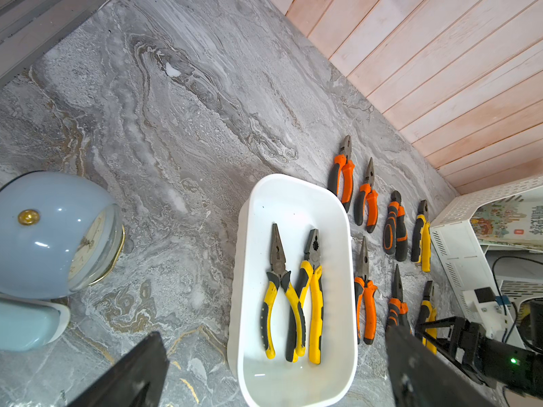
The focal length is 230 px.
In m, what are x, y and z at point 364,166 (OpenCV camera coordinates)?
(0.205, -0.077, 0.500)

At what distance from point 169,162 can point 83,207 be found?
0.14 meters

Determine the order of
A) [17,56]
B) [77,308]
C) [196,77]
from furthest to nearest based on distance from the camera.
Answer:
[196,77]
[17,56]
[77,308]

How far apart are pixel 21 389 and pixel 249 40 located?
50.9 centimetres

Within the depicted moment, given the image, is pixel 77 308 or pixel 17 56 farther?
pixel 17 56

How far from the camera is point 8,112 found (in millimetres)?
229

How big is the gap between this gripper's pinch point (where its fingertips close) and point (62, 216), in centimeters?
15.8

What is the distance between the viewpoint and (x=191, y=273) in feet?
0.89

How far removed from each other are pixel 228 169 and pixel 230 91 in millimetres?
128

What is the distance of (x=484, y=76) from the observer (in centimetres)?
49.3

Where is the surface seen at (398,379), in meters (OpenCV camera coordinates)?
(0.051, 0.066, 0.089)

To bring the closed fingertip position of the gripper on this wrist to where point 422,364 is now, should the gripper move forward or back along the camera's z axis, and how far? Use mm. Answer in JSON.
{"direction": "back", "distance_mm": 21}

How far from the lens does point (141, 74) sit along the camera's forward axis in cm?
30.4

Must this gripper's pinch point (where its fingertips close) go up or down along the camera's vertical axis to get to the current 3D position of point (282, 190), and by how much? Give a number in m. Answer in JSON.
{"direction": "up", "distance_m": 0.069}

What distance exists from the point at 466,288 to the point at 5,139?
828 millimetres

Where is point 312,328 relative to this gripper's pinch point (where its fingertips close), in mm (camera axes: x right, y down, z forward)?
(54, 107, 212)

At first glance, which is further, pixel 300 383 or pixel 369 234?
pixel 369 234

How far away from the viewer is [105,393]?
6.1 centimetres

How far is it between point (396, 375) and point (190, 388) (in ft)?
0.77

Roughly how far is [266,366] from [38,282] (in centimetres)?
24.3

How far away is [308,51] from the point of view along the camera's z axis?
510mm

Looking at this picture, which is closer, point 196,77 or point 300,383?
point 300,383

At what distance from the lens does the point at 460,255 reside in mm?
525

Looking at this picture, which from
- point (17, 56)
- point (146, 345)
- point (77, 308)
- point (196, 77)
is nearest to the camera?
point (146, 345)

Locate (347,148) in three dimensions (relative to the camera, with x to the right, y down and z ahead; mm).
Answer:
(154, -104, 461)

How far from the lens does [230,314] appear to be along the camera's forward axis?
0.884 ft

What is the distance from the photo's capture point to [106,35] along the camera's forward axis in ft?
0.97
